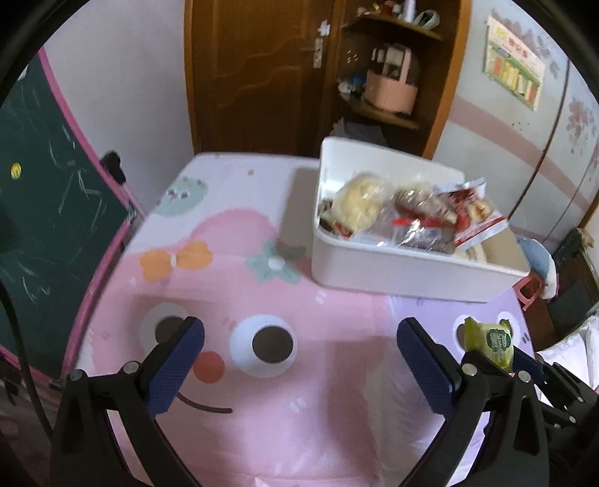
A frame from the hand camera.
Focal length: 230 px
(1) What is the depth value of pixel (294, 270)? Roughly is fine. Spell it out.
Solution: Twenty-eight centimetres.
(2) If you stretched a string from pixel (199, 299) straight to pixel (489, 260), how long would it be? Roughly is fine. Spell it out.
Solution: Forty-four centimetres.
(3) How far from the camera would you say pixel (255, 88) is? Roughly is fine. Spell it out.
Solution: One hundred eleven centimetres.
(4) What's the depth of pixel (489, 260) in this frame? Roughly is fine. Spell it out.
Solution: Twenty-nine centimetres.
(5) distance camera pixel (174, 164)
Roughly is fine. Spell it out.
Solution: One hundred nineteen centimetres.
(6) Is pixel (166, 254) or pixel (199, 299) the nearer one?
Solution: Pixel (199, 299).
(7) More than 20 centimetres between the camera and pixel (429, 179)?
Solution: Yep.
